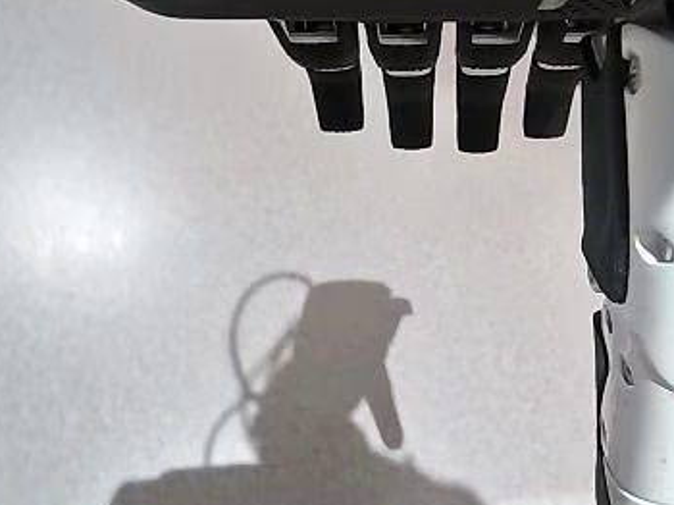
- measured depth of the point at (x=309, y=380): 24 in
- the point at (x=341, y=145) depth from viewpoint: 27 in
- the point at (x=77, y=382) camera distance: 23 in
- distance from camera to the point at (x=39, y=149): 26 in
